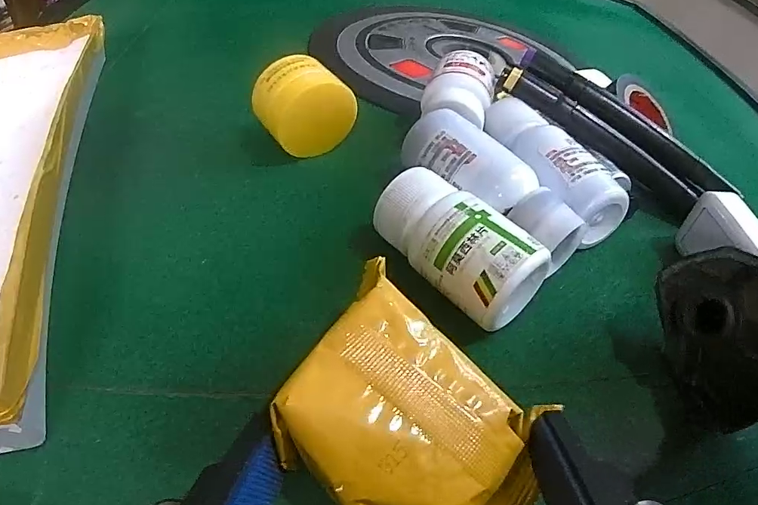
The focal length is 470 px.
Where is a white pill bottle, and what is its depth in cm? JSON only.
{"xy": [458, 241], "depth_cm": 14.6}
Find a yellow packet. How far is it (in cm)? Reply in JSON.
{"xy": [408, 435], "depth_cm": 10.3}
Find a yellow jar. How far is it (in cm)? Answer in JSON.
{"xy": [303, 104], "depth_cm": 18.6}
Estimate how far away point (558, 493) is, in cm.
9.2
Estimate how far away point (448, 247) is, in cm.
14.7
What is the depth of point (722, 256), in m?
0.133
